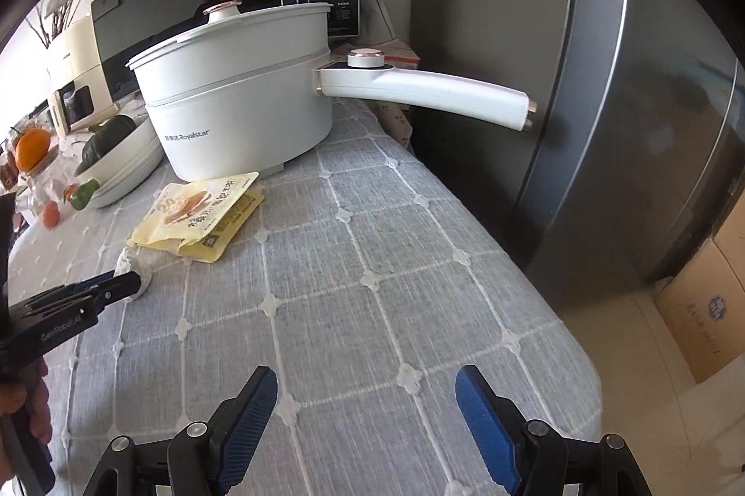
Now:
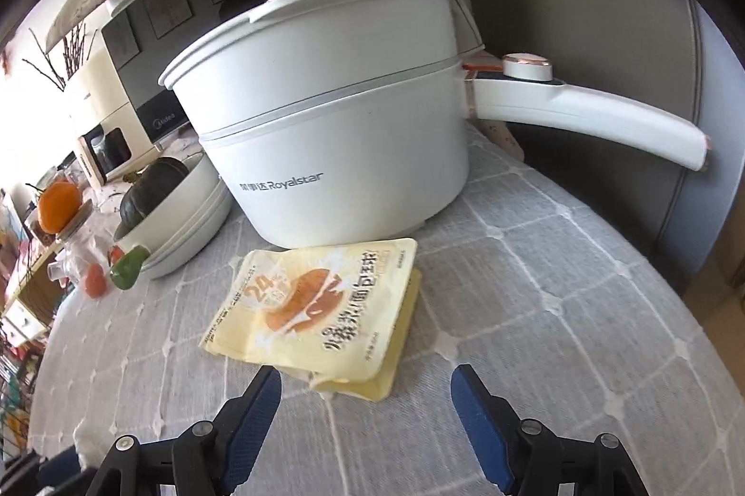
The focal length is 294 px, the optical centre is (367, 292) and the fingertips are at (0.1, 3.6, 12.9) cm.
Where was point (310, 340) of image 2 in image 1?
[182, 224]
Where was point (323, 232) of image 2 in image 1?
[210, 169]
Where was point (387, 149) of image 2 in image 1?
[252, 115]
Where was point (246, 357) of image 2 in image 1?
[148, 240]
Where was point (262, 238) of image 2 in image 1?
[176, 176]
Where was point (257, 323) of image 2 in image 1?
[159, 223]
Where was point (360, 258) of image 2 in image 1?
[224, 183]
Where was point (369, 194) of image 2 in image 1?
[238, 144]
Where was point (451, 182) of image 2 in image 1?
[307, 141]
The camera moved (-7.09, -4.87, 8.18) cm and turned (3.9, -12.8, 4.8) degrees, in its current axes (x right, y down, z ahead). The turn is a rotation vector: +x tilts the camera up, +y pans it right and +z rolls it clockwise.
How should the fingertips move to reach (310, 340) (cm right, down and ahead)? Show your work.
In image 1: (182, 224)
Lens distortion: too large to triangulate
Depth ≈ 12.9 cm
Right of the camera = (x − centre x) × depth ÷ focal length = (310 − 367) × 12.9 ÷ 294 = -2.5 cm
Down from the camera = (y − centre y) × depth ÷ focal length = (340 − 292) × 12.9 ÷ 294 = 2.1 cm
From the fingertips = (right, down, depth) − fingertips = (-2.5, 2.1, 12.9) − (0.1, 3.6, 12.9) = (-2.6, -1.5, 0.0) cm
Between the fingers? maybe
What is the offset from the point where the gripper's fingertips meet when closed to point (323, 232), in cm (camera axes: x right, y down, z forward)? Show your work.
In image 1: (210, 169)
Lens distortion: too large to triangulate
Depth ≈ 17.7 cm
Right of the camera = (x − centre x) × depth ÷ focal length = (323 − 367) × 17.7 ÷ 294 = -2.6 cm
Down from the camera = (y − centre y) × depth ÷ focal length = (232 − 292) × 17.7 ÷ 294 = -3.6 cm
From the fingertips = (right, down, depth) − fingertips = (-2.6, -3.6, 17.7) − (0.1, 3.6, 12.9) = (-2.7, -7.2, 4.8) cm
Between the fingers? no
